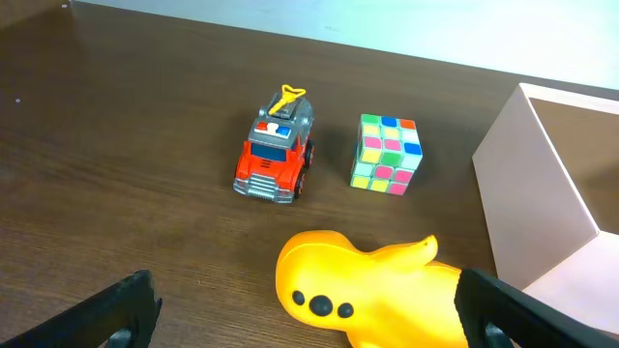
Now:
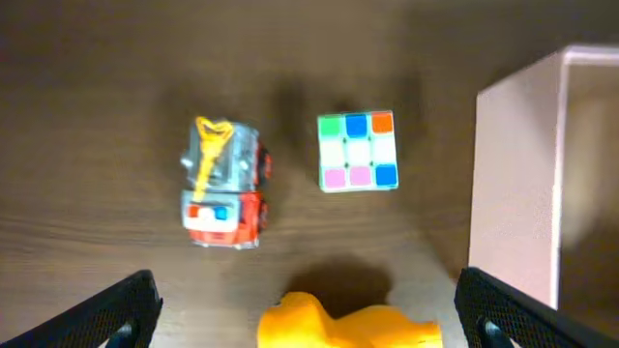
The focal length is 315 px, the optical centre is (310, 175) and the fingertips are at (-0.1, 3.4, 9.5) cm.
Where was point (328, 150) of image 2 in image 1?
[368, 129]
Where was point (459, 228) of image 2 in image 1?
[478, 240]
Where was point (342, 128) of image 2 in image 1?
[379, 121]
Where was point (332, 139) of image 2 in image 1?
[371, 124]
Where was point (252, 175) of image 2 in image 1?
[307, 135]
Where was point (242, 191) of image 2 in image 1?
[300, 132]
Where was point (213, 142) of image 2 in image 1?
[289, 95]
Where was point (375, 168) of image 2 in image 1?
[404, 143]
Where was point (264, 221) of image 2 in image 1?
[300, 189]
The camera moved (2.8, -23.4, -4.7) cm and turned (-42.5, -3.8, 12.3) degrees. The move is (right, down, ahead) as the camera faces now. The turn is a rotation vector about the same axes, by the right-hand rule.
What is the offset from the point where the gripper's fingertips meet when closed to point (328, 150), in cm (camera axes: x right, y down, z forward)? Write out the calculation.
In image 1: (368, 129)
Lens distortion: small
Without the rotation = (368, 129) rotated by (42.5, 3.8, -12.3) degrees = (378, -241)
Disparity in y = -241 − 150 = -391 px
Pixels from centre = -241 − 175 = -416 px
Depth = (focal length × move down − pixels from centre × move ahead) ÷ disparity = (315 × (-23.4) − (-416) × (-4.7)) ÷ (-391) = (-7371 − 1955.2) ÷ (-391) = -9326.2 ÷ (-391) = 23.9 cm
Right of the camera = (x − centre x) × depth ÷ focal length = (328 − 310) × 23.9 ÷ 315 = 1.4 cm
Down from the camera = (y − centre y) × depth ÷ focal length = (150 − 175) × 23.9 ÷ 315 = -1.9 cm
From the fingertips = (right, down, depth) − fingertips = (1.4, -1.9, 23.9) − (-0.1, 3.4, 9.5) = (1.5, -5.3, 14.4) cm
Between the fingers? no
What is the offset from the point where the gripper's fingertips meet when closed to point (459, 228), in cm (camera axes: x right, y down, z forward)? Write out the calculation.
In image 1: (478, 240)
Lens distortion: small
Without the rotation = (478, 240) rotated by (42.5, 3.8, -12.3) degrees = (526, -69)
Disparity in y = -69 − 228 = -297 px
Pixels from centre = -69 − 175 = -244 px
Depth = (focal length × move down − pixels from centre × move ahead) ÷ disparity = (315 × (-23.4) − (-244) × (-4.7)) ÷ (-297) = (-7371 − 1146.8) ÷ (-297) = -8517.8 ÷ (-297) = 28.7 cm
Right of the camera = (x − centre x) × depth ÷ focal length = (459 − 310) × 28.7 ÷ 315 = 13.6 cm
Down from the camera = (y − centre y) × depth ÷ focal length = (228 − 175) × 28.7 ÷ 315 = 4.8 cm
From the fingertips = (right, down, depth) − fingertips = (13.6, 4.8, 28.7) − (-0.1, 3.4, 9.5) = (13.7, 1.4, 19.2) cm
Between the fingers? no
